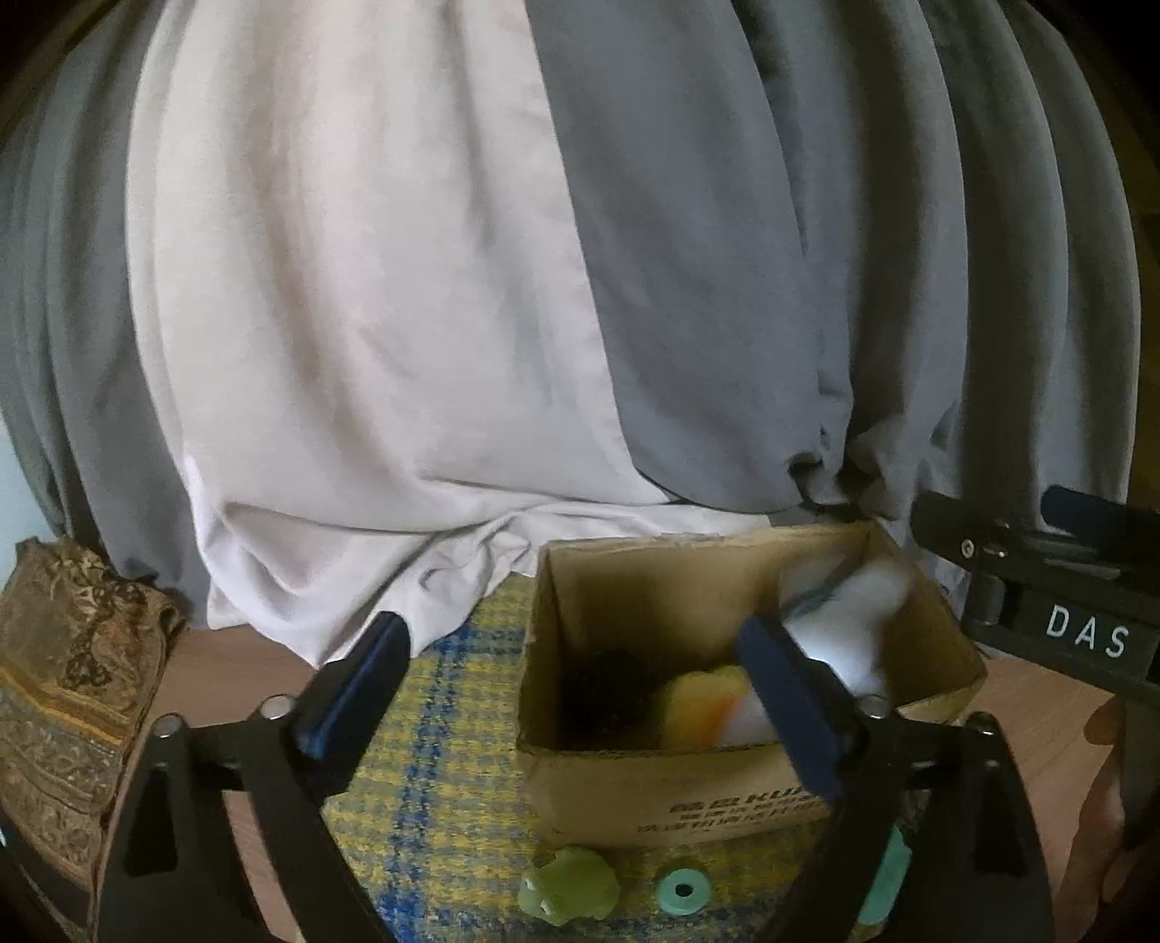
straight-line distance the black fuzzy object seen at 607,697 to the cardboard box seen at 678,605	0.079 m
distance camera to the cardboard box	0.292 m
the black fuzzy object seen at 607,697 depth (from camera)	0.278 m
